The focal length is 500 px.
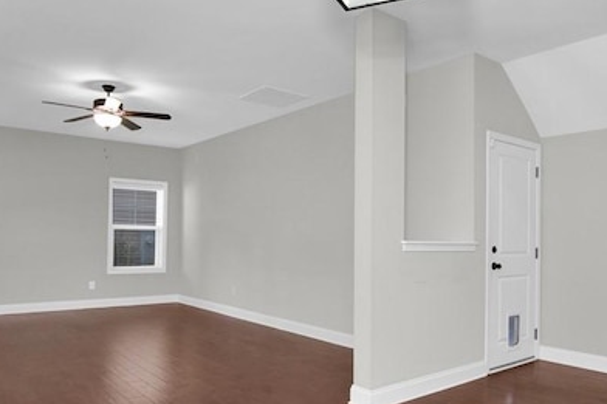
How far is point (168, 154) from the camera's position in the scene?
8813 millimetres

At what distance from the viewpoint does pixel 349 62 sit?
453cm

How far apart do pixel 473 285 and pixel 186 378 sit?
247 centimetres

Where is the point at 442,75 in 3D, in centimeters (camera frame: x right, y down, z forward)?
(121, -110, 441)

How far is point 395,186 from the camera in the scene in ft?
11.6

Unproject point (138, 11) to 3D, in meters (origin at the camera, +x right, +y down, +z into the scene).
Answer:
(-1.14, -1.31, 3.59)

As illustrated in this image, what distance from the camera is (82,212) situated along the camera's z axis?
7.94m

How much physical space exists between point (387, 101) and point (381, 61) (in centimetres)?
27

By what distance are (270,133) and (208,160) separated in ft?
5.76

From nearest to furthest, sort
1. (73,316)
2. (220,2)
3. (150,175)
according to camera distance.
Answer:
(220,2), (73,316), (150,175)

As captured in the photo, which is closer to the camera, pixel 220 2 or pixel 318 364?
pixel 220 2

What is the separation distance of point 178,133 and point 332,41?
13.7 ft

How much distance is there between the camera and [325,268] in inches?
222

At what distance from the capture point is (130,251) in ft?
27.8

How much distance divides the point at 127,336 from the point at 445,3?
4728 mm

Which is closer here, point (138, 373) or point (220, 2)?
point (220, 2)

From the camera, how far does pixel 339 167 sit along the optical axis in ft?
18.2

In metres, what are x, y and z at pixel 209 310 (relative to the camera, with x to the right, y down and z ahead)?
(-1.47, 1.71, 7.72)

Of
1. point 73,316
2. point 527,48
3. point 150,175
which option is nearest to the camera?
point 527,48

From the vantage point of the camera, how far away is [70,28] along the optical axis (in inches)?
153

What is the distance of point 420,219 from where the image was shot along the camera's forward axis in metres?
4.44

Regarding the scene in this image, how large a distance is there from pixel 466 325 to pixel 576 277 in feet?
4.33

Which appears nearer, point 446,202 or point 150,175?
point 446,202
